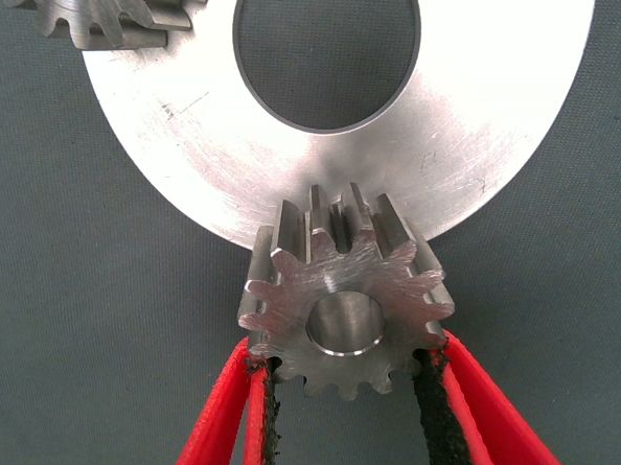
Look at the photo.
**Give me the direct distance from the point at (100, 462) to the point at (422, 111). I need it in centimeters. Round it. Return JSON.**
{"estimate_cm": 22}

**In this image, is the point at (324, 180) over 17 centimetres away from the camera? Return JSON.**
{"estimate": false}

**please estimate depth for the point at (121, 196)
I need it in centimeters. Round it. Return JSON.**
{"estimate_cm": 13}

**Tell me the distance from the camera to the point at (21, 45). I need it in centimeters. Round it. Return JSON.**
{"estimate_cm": 12}

